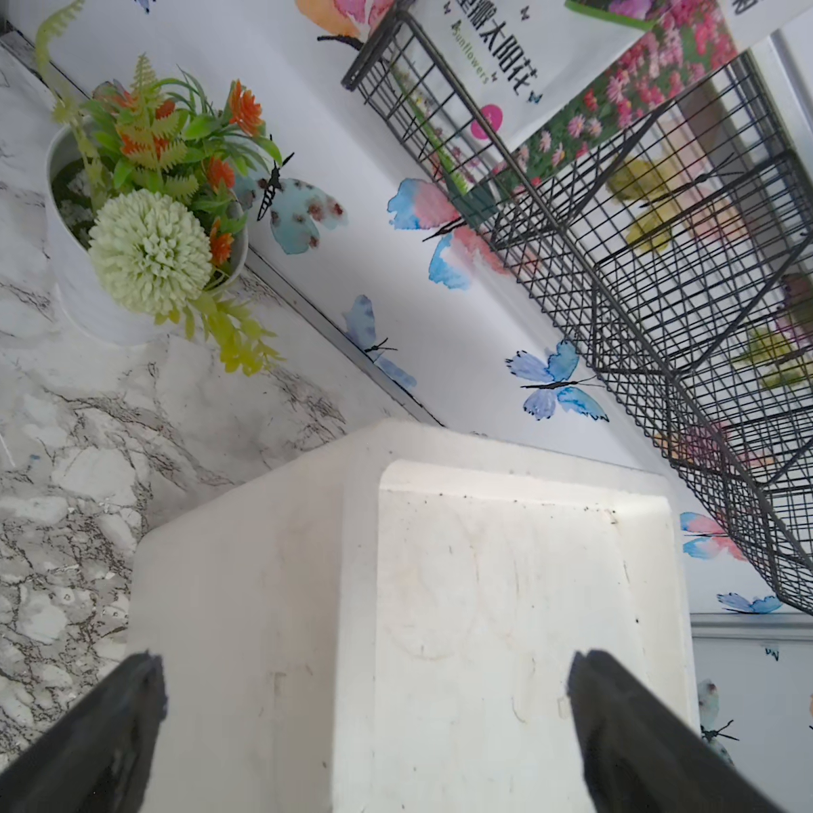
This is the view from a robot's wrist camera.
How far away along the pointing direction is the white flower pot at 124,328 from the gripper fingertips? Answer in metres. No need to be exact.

0.27 metres

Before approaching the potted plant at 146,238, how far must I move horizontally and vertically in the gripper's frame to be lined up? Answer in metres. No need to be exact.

0.11 metres to the left, 0.06 metres up

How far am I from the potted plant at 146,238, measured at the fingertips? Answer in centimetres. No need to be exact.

24 centimetres

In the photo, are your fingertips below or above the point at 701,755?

above

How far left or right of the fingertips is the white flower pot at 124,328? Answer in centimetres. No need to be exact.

18 centimetres to the left

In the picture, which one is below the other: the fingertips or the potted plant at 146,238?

the fingertips

